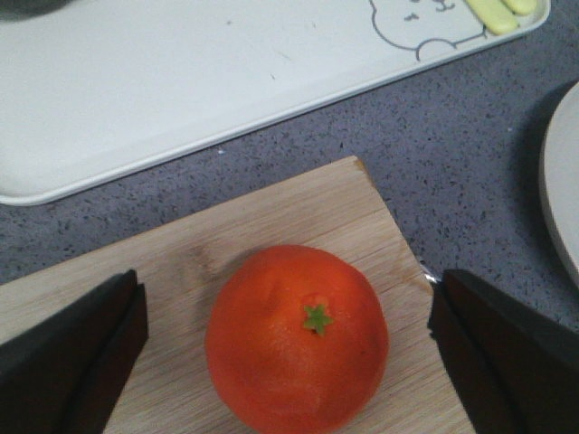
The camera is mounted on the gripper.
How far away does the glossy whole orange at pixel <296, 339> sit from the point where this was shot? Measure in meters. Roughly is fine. Approximately 0.15 meters.
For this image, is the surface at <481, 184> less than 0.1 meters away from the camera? no
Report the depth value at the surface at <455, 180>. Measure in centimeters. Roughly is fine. 26 centimeters.
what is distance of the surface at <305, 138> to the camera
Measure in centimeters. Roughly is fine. Somewhere near 26 centimeters.
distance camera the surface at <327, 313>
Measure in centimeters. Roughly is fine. Around 15 centimeters.
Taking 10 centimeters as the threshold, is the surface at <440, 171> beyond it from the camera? yes
